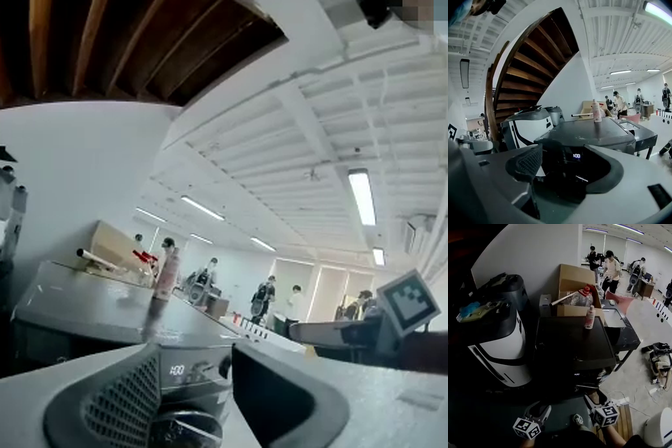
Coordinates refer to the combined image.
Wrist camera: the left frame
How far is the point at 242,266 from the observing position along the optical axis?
18.406 feet

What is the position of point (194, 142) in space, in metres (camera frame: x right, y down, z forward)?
(-0.413, -1.212, 2.832)

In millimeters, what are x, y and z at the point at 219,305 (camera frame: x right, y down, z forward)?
(-83, 1901, 4356)

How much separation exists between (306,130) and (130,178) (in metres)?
1.69

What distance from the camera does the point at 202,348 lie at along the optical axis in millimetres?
379

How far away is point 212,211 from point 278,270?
2.52m

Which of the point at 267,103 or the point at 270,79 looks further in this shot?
the point at 267,103

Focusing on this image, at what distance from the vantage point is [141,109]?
1.68 meters

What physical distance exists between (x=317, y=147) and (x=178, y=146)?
1.93 m

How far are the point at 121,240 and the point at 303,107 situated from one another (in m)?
1.96

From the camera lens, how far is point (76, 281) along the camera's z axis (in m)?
0.48

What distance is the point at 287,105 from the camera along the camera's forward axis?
4.891ft

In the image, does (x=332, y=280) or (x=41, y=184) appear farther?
(x=332, y=280)

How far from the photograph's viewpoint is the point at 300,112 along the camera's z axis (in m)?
1.60

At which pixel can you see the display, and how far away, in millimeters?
[175,370], 324 millimeters

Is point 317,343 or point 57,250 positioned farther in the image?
point 57,250

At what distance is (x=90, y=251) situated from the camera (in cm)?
122.3

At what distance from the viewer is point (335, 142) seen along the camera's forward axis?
1983mm
